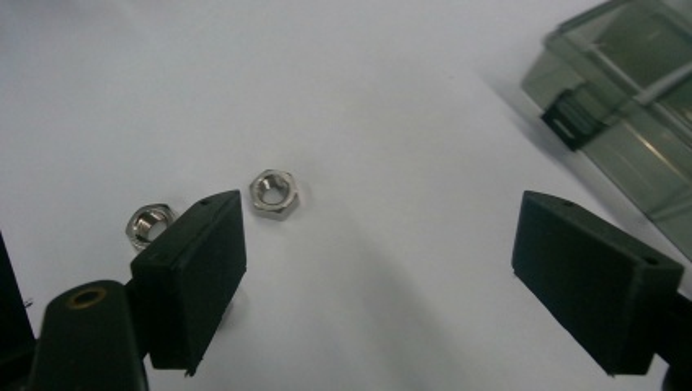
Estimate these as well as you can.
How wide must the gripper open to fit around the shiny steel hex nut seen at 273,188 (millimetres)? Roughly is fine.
approx. 22 mm
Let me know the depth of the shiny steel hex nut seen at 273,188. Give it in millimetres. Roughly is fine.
approx. 178 mm
